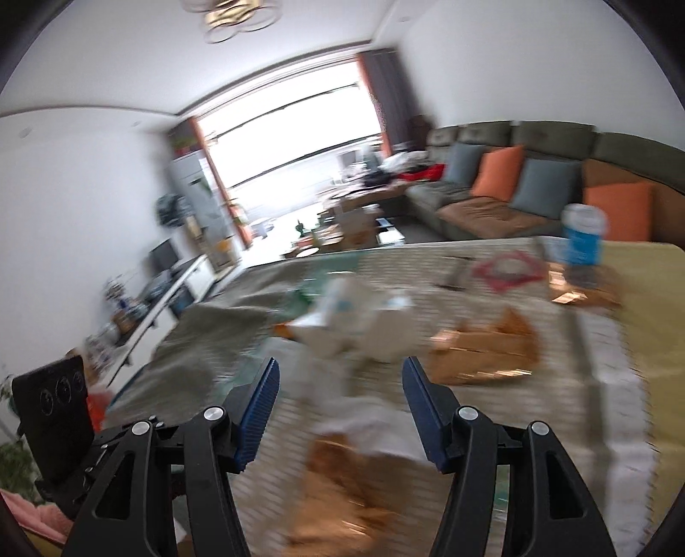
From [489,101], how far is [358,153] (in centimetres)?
255.2

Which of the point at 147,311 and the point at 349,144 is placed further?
the point at 349,144

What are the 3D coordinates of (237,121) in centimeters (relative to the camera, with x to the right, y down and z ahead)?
(-185.2, -317.7, 377.7)

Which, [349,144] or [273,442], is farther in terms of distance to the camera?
[349,144]

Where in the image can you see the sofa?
(554, 139)

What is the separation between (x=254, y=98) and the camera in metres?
3.114

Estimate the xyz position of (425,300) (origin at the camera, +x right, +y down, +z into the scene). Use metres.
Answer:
(0.102, 0.006, 0.300)

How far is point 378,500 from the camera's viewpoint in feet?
0.449

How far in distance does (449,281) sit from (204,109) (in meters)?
4.041

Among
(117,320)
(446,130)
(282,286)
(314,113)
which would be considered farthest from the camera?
(314,113)

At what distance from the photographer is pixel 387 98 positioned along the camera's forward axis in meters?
2.785

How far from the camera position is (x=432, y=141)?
2.425m

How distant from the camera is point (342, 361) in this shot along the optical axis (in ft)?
0.864

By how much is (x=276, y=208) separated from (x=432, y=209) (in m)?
3.552

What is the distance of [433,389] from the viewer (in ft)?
0.276

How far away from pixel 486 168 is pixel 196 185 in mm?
3203

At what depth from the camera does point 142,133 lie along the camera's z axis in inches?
87.32

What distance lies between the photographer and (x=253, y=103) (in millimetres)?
3398
